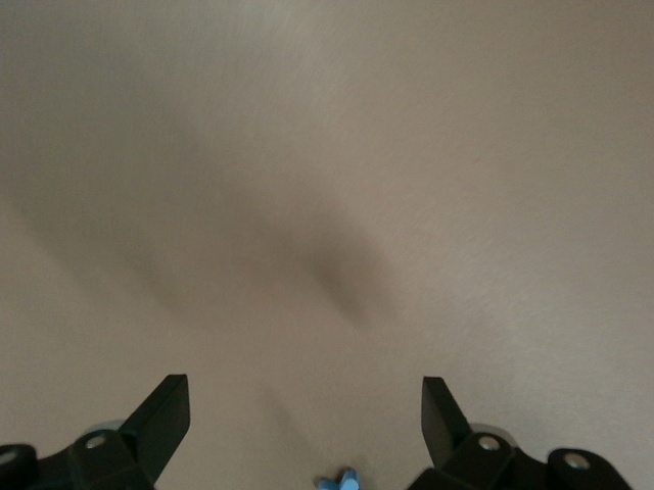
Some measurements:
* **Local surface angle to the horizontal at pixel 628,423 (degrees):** 0 degrees
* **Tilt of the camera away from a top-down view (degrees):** 8 degrees
